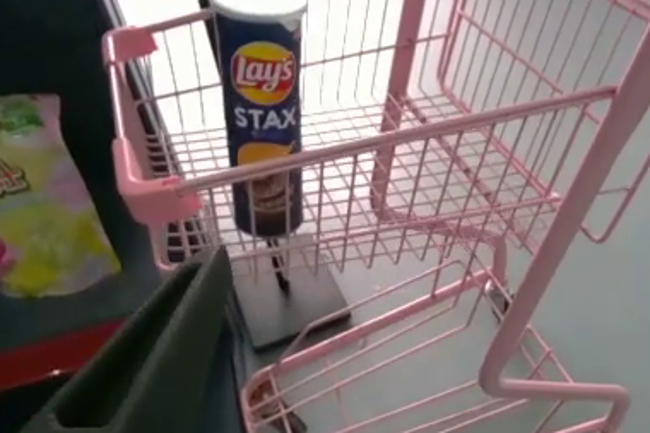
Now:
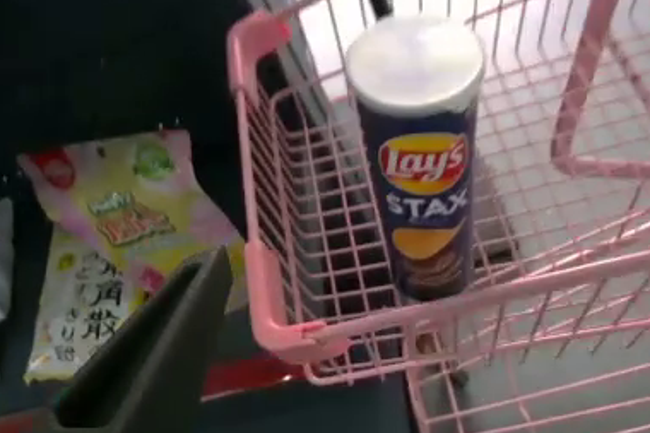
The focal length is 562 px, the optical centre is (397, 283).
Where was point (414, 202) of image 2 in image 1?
[256, 113]
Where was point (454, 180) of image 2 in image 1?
[285, 94]
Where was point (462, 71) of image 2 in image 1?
[291, 3]
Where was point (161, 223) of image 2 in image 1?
[16, 181]
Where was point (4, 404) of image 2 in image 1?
out of view
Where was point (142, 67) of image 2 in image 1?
[5, 79]
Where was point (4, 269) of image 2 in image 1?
out of view
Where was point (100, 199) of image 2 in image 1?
out of view
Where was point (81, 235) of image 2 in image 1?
out of view
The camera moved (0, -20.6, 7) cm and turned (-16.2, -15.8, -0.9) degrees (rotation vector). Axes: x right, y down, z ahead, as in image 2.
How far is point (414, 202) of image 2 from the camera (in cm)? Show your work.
Match in image 1: (256, 113)
Lens distortion: small
With the camera's turn undone = (256, 113) rotated by (16.2, 15.8, 0.9) degrees = (411, -75)
Disparity in y = -75 - 202 = -277 px
Pixels from centre = -75 - 283 = -358 px
Depth = (focal length · move down - pixels from centre · move ahead) / disparity = (562 · (-20.6) - (-358) · 7) / (-277) = (-11577.2 - (-2506)) / (-277) = -9071.2 / (-277) = 32.7 cm
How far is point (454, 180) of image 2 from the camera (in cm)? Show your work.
Match in image 1: (285, 94)
Lens distortion: small
With the camera's turn undone = (285, 94) rotated by (16.2, 15.8, 0.9) degrees = (442, -103)
Disparity in y = -103 - 180 = -283 px
Pixels from centre = -103 - 283 = -386 px
Depth = (focal length · move down - pixels from centre · move ahead) / disparity = (562 · (-20.6) - (-386) · 7) / (-283) = (-11577.2 - (-2702)) / (-283) = -8875.2 / (-283) = 31.4 cm
